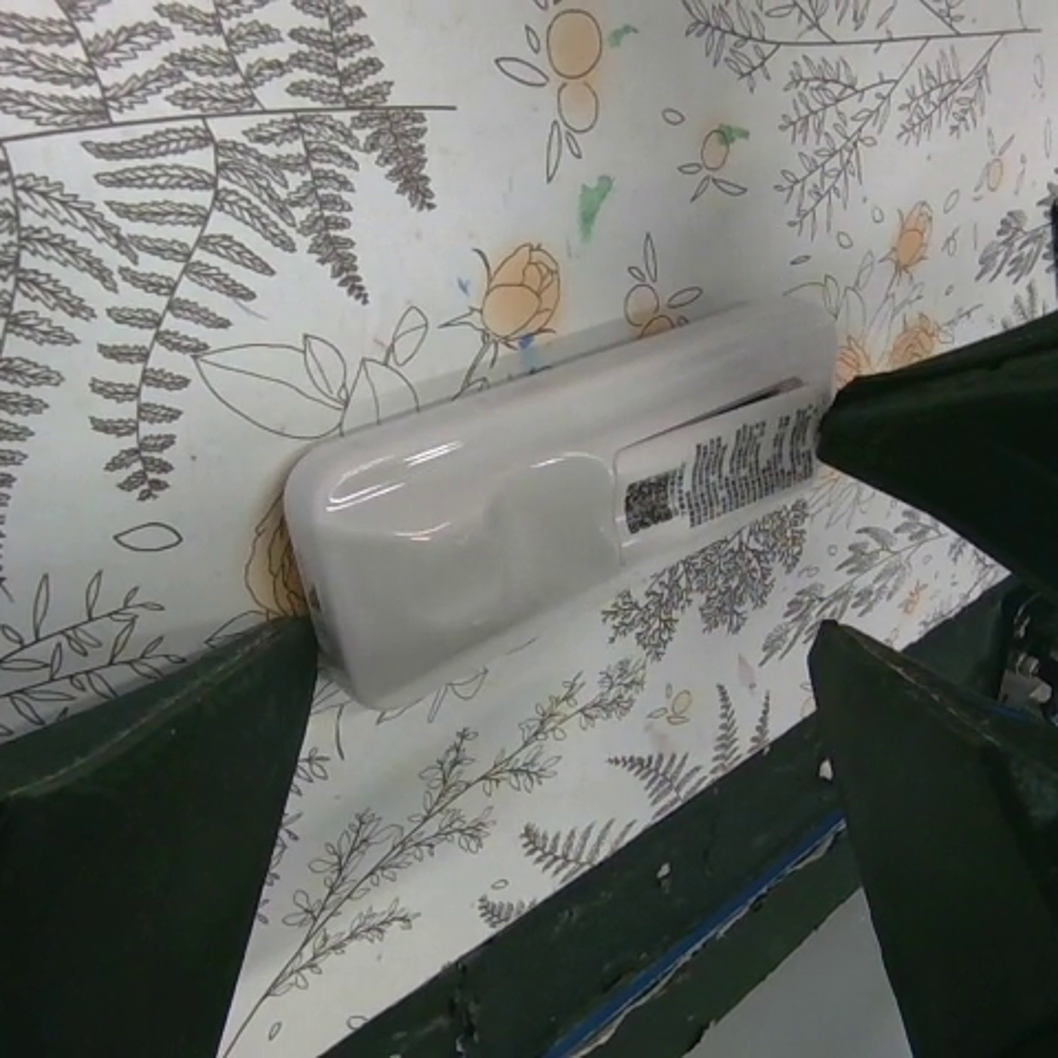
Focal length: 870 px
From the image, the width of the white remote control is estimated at 42 millimeters.
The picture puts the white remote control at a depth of 149 millimeters.
